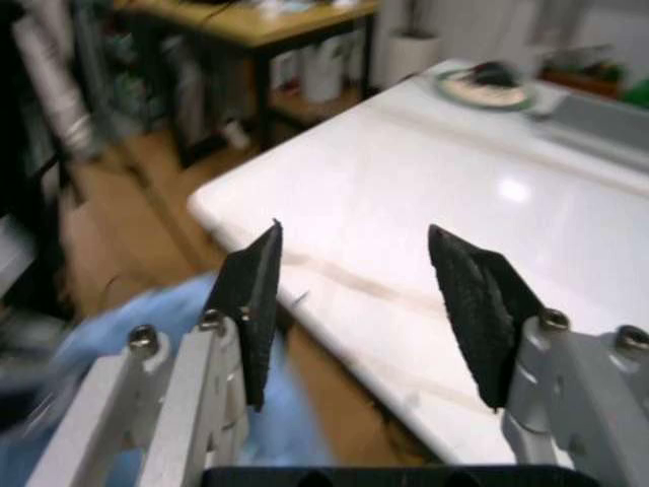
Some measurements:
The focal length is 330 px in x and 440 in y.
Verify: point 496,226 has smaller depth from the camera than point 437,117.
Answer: Yes
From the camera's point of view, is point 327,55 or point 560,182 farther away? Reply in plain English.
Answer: I think point 327,55.
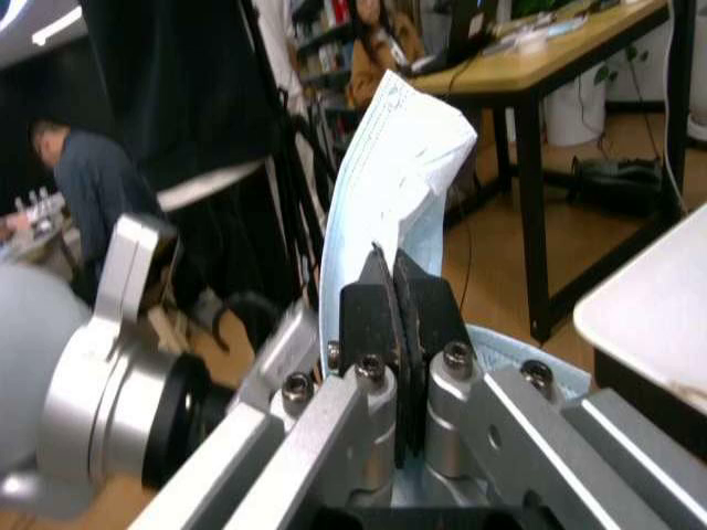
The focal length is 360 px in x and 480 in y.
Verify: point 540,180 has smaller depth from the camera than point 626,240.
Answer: Yes
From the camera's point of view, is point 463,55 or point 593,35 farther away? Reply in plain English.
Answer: I think point 463,55.
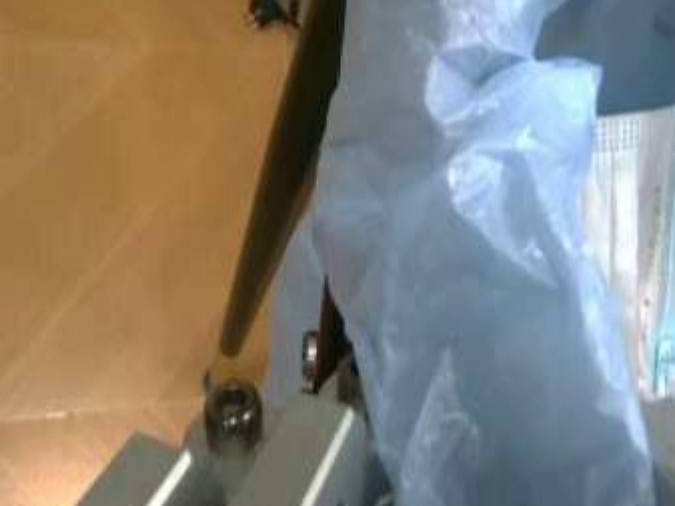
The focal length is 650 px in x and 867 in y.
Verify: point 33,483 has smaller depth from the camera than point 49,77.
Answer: Yes
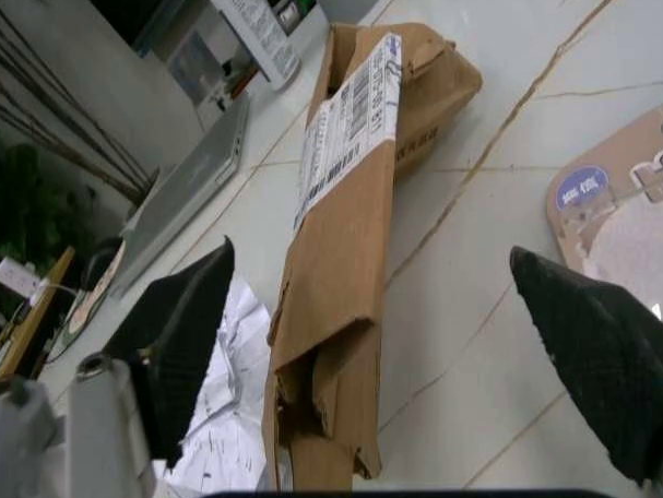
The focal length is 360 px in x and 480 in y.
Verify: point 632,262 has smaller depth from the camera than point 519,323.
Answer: Yes
